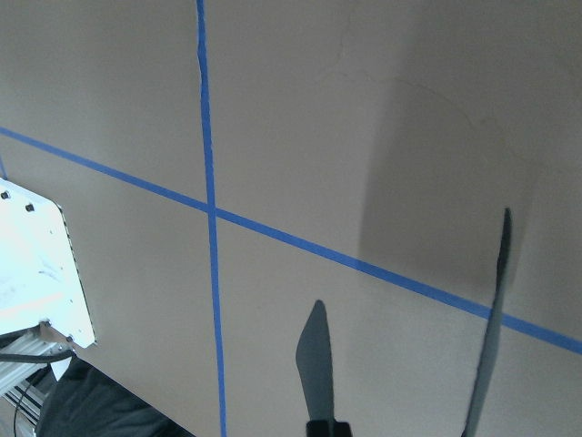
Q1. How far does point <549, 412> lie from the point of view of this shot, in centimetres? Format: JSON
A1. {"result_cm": 30.2}

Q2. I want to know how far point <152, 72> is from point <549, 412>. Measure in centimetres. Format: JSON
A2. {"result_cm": 41.4}

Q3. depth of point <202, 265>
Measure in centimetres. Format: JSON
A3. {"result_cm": 44.4}

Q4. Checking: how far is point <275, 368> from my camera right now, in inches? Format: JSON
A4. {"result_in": 17.8}

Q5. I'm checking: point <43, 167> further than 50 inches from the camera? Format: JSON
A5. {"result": false}

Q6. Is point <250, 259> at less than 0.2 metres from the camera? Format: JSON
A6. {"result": false}

